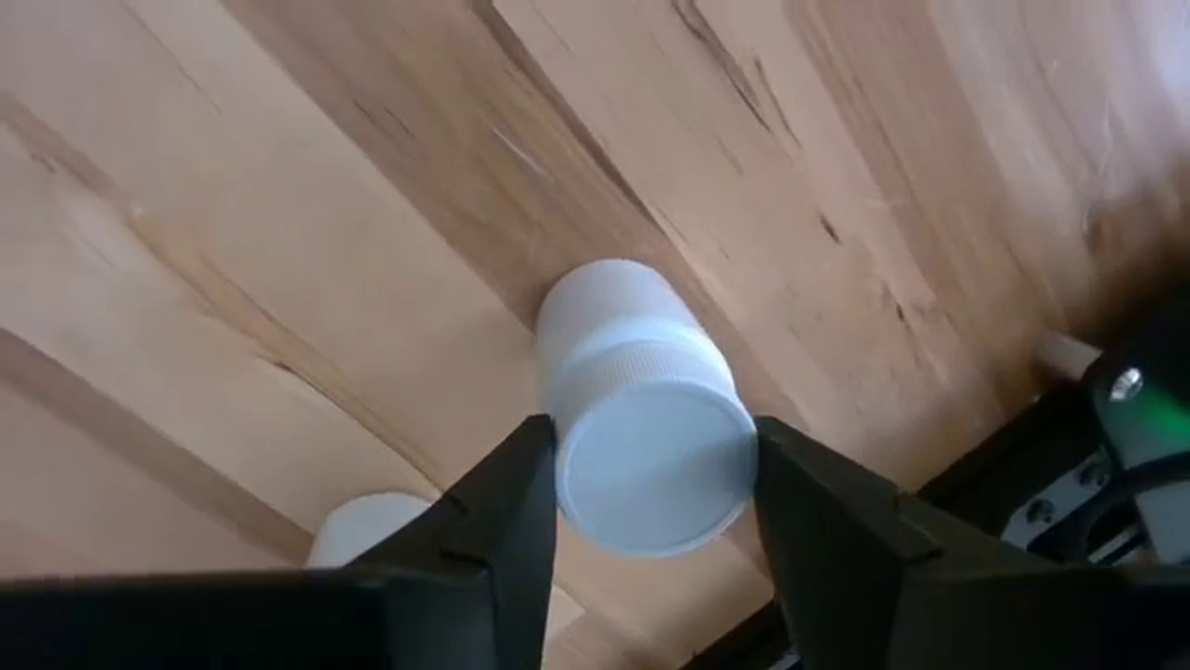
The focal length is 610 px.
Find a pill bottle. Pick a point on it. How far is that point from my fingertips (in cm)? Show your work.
Where the fingertips would meet: at (662, 442), depth ≈ 10.9 cm
Pill bottle: at (640, 419), depth ≈ 9.5 cm
Ahead = object depth - fingertip depth = 9.5 - 10.9 = -1.4 cm
Right of the fingertips ≈ -0.5 cm
Down from the fingertips ≈ -0.6 cm
Distance = √(ahead² + right² + down²) = √((-1.4)² + (-0.5)² + (-0.6)²) = 1.6 cm
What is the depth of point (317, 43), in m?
0.127
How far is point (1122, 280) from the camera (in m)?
0.195
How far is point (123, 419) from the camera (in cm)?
14.6
